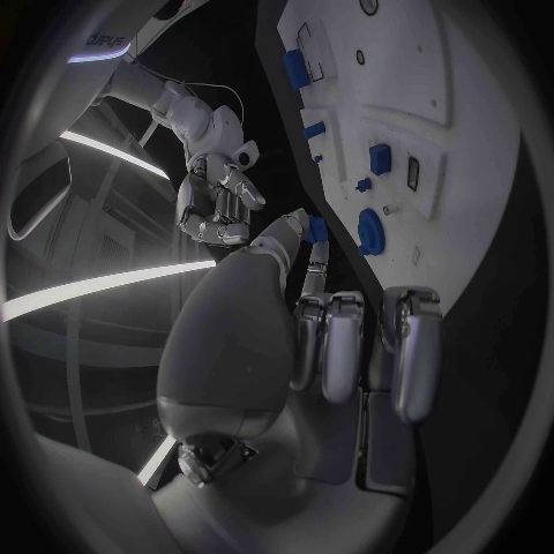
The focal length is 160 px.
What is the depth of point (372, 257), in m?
0.25
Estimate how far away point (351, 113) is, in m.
0.14
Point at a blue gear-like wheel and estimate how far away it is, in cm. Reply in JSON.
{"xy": [369, 227], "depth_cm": 20.3}
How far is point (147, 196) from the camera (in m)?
2.14
